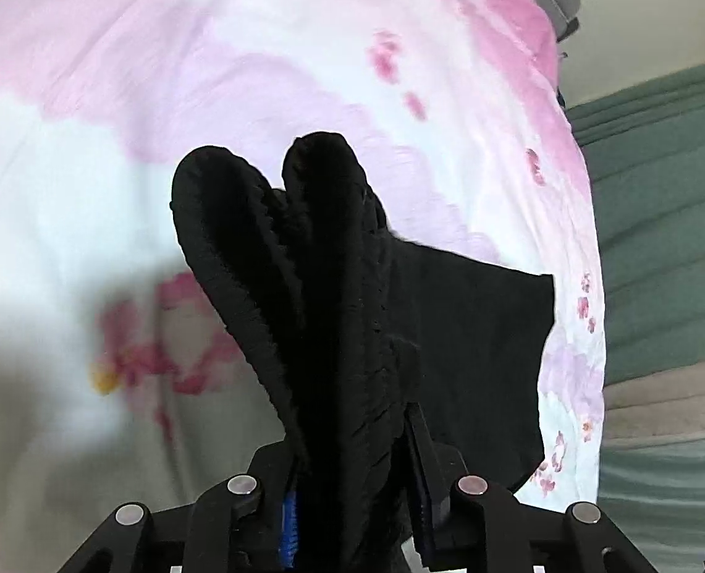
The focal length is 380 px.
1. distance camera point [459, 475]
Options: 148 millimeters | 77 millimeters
77 millimeters
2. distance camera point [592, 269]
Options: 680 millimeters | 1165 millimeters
680 millimeters
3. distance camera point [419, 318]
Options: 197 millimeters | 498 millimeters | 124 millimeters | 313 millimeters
313 millimeters
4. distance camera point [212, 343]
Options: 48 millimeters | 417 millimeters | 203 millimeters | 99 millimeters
203 millimeters
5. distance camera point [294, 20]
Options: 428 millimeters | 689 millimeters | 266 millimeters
266 millimeters
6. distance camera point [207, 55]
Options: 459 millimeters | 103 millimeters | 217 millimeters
217 millimeters
